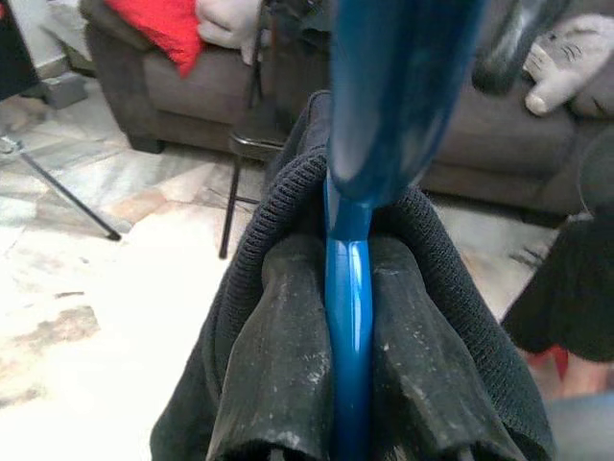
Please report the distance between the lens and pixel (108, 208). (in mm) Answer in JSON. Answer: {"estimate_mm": 1235}
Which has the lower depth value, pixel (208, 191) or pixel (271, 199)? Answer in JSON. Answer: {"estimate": "pixel (271, 199)"}
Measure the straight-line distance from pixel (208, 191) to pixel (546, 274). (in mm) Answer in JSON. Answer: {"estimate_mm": 1033}
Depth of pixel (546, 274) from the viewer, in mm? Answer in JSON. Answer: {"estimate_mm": 701}
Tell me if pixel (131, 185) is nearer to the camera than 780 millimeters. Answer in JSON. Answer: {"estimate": false}
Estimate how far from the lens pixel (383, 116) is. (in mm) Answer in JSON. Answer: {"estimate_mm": 58}
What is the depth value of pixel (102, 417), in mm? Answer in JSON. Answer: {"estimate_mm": 773}
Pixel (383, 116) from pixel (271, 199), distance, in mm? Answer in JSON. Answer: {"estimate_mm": 39}
